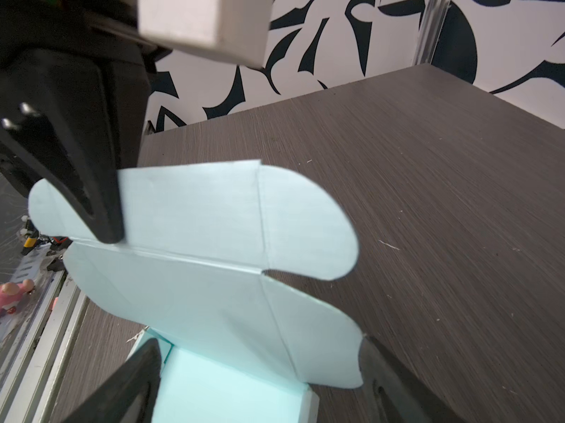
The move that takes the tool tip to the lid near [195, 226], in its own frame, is 27 mm left, 37 mm up and 26 mm forward.
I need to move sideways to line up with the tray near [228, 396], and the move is 27 mm left.
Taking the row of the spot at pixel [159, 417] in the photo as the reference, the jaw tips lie above it.
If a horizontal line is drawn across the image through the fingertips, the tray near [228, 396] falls below it.
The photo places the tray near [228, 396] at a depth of 207 mm.
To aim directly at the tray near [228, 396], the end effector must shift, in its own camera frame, down.
